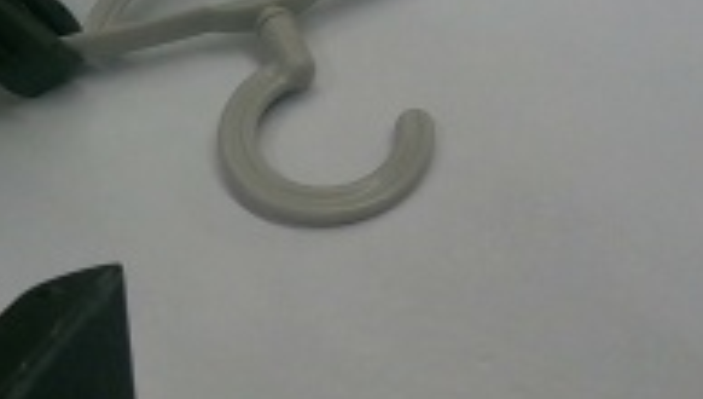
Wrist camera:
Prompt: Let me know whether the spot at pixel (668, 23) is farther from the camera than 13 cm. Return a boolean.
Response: True

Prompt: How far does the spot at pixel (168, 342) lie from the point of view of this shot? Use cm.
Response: The spot at pixel (168, 342) sits about 20.2 cm away.

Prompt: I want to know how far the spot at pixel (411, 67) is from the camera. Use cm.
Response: 26.0 cm or so.

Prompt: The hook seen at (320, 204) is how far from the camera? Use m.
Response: I'd estimate 0.223 m.

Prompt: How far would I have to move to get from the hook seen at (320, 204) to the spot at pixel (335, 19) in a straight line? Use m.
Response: Close to 0.082 m.

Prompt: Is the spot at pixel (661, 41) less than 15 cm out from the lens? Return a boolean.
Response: False

